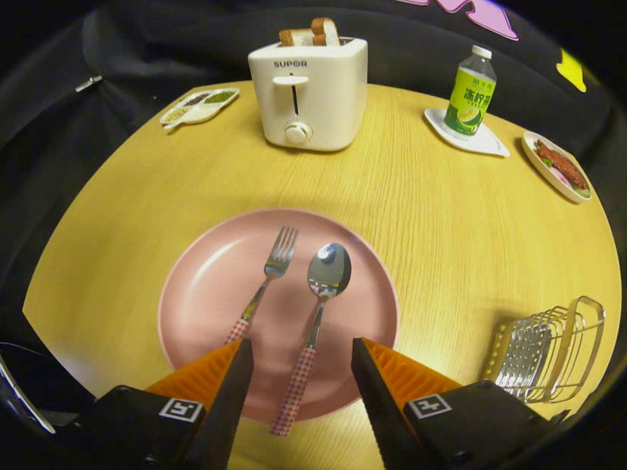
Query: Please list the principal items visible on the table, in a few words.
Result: Toaster with bread, bottle, plate, fork, spoon, small dishes, metal rack.
Query: Depth comparison between the small divided dish @ column 199, row 106 and the fork @ column 269, row 277: which is farther?
Result: small divided dish
Query: How far back from the lens is the white toaster @ column 308, row 95? Report lengths in inches. Just the number.
Result: 9.0
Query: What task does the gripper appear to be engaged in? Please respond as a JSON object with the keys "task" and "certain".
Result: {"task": "possibly handling items on a table set for a meal", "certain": false}
Query: How far away from the viewer does the spoon @ column 321, row 291 sit? Report lengths in inches. Just the number.
Result: 7.9
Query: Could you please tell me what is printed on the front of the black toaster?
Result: The toaster is white rather than black, and it bears the word "SUPOR".
Query: In this photo, does the spot at column 480, row 176 lie less than 7 in from the point the shot was taken from? (Y/N)
Result: N
